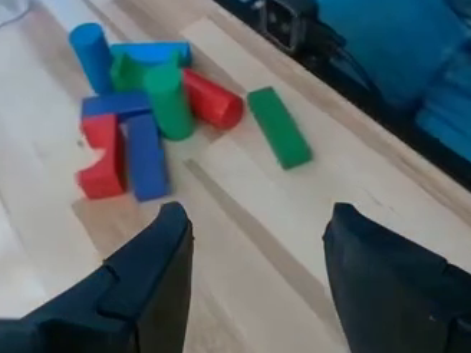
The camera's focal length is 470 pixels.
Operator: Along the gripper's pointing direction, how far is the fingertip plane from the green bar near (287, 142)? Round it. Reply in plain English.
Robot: Measured along the approach axis, the fingertips are short of the green bar near (287, 142) by 24 cm.
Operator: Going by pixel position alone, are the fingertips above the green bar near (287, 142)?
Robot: No.
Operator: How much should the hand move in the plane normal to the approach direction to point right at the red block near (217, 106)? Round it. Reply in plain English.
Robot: In the gripper's own frame, pointing the fingers straight at the red block near (217, 106) calls for a shift of 1 cm to the left and 4 cm down.
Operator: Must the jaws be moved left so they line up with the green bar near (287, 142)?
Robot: no
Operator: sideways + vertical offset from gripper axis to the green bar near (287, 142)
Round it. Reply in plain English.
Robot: The in-plane displacement from the gripper axis to the green bar near (287, 142) amounts to 4 cm to the right and 6 cm down.
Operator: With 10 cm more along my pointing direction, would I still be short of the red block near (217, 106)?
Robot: yes
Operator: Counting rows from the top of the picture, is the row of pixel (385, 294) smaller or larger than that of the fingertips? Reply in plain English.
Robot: The row number is larger for pixel (385, 294).
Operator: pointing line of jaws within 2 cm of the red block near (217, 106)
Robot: no
